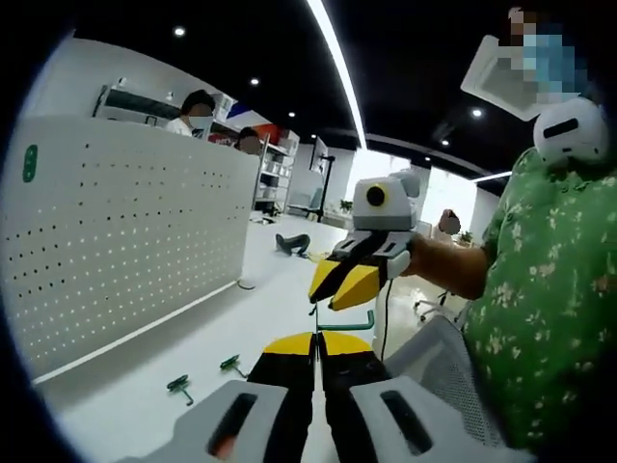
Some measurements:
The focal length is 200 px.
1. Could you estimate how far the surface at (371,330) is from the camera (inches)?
about 18.9 inches
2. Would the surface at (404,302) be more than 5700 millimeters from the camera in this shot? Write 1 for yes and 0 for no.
0
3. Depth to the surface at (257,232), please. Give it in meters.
about 1.209 meters
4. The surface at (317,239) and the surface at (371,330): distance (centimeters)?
about 91.3 centimeters
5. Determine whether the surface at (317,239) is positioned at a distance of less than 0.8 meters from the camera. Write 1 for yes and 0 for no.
0
